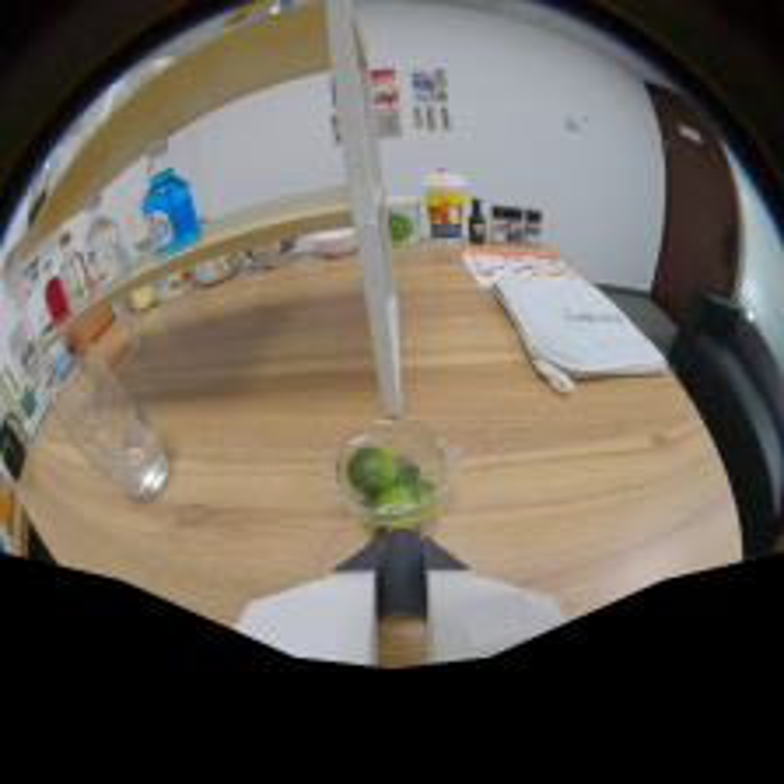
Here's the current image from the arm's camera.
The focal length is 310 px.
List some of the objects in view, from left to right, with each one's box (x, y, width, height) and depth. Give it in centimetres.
1. wooden shelf: [46, 186, 308, 164]; 14.6 cm
2. white bowl: [312, 228, 45, 31]; 51.5 cm
3. green lime: [388, 214, 25, 28]; 51.0 cm
4. orange patterned placemat: [462, 245, 119, 42]; 46.0 cm
5. small dark bottle: [469, 200, 17, 45]; 52.3 cm
6. spice jar: [490, 206, 18, 39]; 52.3 cm
7. white cloth bag: [494, 276, 174, 116]; 27.9 cm
8. spice jar: [508, 206, 17, 39]; 50.9 cm
9. spice jar: [525, 210, 17, 38]; 49.7 cm

